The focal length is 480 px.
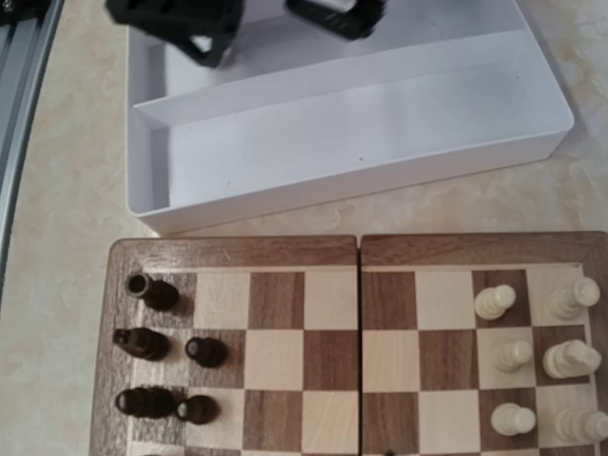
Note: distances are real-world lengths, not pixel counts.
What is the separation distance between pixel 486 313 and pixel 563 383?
5.4cm

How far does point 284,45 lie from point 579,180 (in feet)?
0.732

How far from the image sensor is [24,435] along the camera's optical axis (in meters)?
0.265

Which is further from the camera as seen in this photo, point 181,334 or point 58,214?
point 58,214

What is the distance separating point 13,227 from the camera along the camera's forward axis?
0.316 metres

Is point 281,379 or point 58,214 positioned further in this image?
point 58,214

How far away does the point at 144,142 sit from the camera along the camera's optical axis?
31.4 cm

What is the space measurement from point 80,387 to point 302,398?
141mm

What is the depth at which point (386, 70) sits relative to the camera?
309 mm

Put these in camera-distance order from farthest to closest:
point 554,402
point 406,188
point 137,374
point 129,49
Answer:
point 129,49
point 406,188
point 137,374
point 554,402

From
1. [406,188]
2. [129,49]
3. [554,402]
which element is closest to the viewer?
[554,402]

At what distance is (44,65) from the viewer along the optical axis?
1.207 feet

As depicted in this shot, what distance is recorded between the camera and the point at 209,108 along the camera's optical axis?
314mm

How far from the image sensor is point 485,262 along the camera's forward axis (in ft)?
0.807

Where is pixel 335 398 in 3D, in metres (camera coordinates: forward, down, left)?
(0.231, 0.084, -0.018)

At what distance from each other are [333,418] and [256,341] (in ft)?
0.180

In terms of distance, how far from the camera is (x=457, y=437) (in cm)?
21.8

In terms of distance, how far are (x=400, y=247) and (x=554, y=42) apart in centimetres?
20.9

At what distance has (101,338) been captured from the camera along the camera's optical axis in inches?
10.10

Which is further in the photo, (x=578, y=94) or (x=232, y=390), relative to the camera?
(x=578, y=94)

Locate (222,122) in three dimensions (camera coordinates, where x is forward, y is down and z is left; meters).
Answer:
(0.323, -0.072, 0.052)

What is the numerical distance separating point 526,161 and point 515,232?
6.1 cm

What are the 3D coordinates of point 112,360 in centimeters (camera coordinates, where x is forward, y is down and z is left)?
(25.1, 7.2, 10.3)
